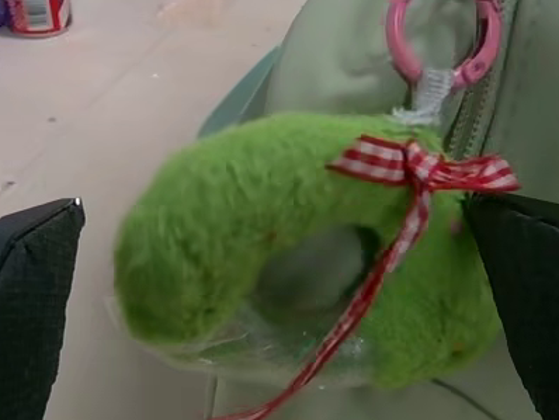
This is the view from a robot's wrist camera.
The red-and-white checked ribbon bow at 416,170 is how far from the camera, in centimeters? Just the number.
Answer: 9.3
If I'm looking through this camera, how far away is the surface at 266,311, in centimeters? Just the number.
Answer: 10.8
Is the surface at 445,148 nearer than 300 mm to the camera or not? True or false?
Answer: true
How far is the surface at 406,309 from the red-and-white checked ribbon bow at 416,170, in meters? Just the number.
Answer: 0.027
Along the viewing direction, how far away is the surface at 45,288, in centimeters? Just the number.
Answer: 8.2
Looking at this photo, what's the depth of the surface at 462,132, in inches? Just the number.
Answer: 4.5
